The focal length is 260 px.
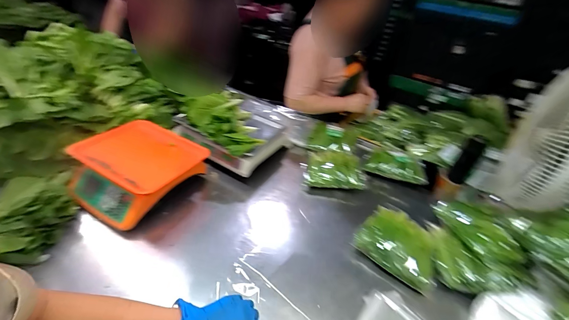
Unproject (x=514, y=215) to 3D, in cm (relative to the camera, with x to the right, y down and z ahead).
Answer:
(58.1, 14.0, 64.5)

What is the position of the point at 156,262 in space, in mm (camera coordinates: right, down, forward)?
(-307, 246, 611)

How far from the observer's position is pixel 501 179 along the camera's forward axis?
86.6 centimetres

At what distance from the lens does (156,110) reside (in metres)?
0.988

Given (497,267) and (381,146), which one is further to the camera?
(381,146)

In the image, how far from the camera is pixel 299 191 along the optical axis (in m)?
0.875

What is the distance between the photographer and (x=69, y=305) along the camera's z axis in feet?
1.137

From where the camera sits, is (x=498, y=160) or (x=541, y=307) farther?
(x=498, y=160)

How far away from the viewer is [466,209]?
2.351ft

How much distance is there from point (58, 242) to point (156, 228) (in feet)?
0.696

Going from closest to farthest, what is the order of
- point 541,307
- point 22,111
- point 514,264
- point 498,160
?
1. point 541,307
2. point 514,264
3. point 22,111
4. point 498,160

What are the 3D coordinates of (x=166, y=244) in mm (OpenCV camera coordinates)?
(-291, 209, 631)

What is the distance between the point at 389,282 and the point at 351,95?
731 mm

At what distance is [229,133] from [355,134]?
24.99 inches

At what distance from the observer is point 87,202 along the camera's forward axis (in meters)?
0.671

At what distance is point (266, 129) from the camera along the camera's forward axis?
3.199 ft

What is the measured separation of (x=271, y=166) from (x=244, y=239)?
0.328 metres

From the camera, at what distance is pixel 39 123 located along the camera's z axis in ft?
2.533

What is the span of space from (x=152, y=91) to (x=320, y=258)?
2.852ft

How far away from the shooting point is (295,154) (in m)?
1.073

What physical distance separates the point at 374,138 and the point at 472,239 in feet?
2.078

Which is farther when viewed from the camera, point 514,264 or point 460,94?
point 460,94

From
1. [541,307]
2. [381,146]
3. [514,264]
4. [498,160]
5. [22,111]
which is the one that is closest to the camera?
[541,307]
